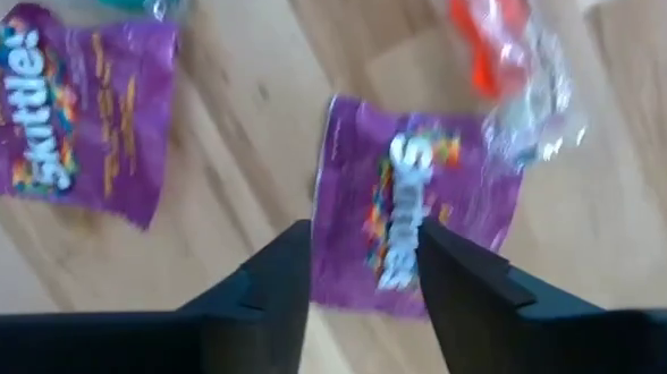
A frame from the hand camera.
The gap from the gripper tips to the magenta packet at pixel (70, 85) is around 115 millimeters.
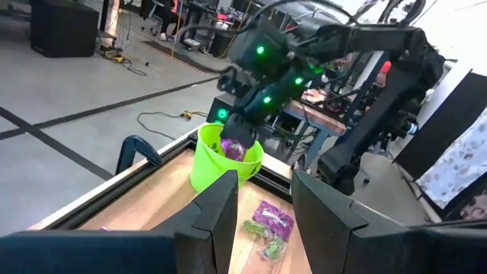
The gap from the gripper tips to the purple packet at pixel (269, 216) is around 446 millimeters.
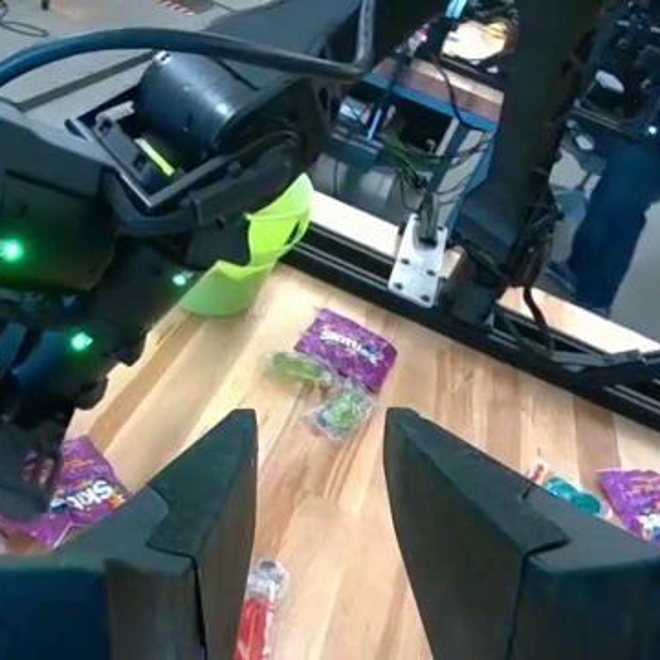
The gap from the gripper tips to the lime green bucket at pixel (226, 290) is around 411 millimeters.
